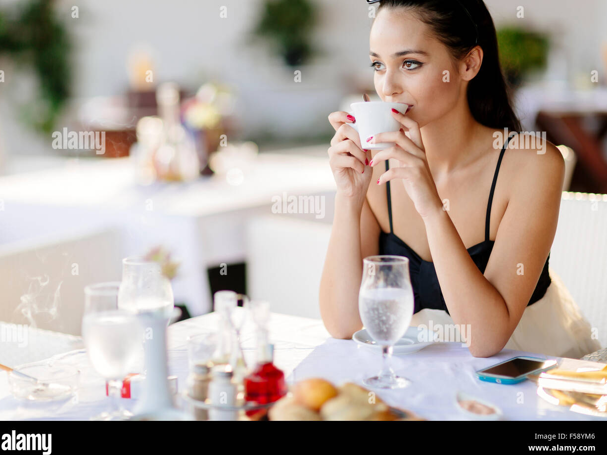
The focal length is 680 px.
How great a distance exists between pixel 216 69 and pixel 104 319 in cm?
1065

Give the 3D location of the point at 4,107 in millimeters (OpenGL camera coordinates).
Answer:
(-4037, 1618, -9151)

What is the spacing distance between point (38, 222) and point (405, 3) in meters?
1.84

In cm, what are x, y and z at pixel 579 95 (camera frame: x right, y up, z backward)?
(286, 137, -709)

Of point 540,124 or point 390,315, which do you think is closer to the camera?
point 390,315

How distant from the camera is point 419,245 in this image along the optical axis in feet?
5.49

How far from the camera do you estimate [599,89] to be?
7778mm

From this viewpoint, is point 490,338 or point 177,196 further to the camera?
point 177,196

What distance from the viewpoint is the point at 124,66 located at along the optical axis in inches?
409

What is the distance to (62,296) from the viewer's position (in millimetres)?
2068

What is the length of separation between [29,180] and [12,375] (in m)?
2.41

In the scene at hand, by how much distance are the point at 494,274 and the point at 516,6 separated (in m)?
11.1

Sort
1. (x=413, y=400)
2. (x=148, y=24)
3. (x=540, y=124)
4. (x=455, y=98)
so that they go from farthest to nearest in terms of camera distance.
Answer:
(x=148, y=24), (x=540, y=124), (x=455, y=98), (x=413, y=400)

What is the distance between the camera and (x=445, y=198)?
1.66 meters

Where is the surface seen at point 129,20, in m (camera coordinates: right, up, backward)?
(-2.64, 3.15, -10.32)

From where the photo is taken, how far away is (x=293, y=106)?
11463 millimetres

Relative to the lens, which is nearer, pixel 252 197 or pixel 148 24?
pixel 252 197

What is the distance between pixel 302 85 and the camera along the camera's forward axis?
1138 cm

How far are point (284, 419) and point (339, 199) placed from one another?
0.77 m

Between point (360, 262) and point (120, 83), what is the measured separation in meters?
9.68

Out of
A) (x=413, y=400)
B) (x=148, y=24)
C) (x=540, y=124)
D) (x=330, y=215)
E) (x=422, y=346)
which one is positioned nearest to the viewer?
(x=413, y=400)

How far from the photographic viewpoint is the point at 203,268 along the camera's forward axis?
2479 millimetres

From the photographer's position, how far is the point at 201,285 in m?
2.47
